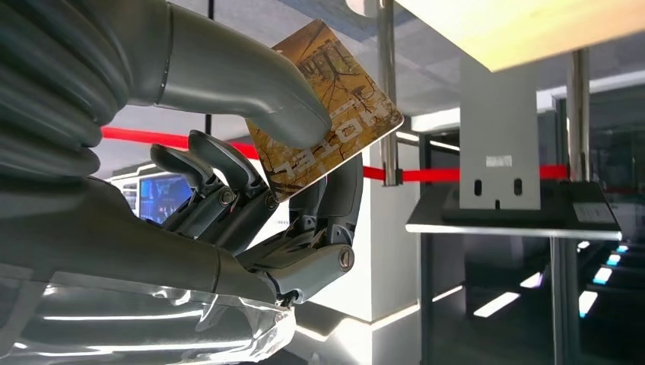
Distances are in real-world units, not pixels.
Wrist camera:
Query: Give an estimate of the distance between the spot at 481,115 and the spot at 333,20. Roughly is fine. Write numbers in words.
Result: one hundred four centimetres
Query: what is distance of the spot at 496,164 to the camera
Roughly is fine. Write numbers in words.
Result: ninety-one centimetres
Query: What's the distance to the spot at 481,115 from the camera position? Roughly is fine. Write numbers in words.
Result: ninety-six centimetres
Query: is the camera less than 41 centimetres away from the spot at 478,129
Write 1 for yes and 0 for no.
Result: 0
